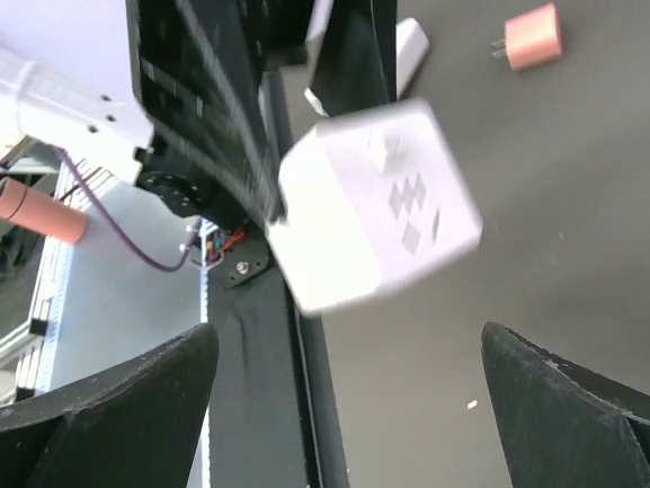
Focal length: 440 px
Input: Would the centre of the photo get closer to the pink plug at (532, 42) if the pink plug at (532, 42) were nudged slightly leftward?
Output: yes
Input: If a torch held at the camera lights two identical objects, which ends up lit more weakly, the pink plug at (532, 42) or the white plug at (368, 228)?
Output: the pink plug
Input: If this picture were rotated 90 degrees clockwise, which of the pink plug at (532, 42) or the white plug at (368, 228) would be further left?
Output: the white plug
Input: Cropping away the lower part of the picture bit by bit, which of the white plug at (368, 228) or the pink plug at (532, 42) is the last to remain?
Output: the pink plug
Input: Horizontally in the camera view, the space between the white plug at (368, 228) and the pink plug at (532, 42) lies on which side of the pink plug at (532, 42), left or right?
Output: left
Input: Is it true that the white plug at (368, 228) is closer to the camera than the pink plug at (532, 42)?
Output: yes
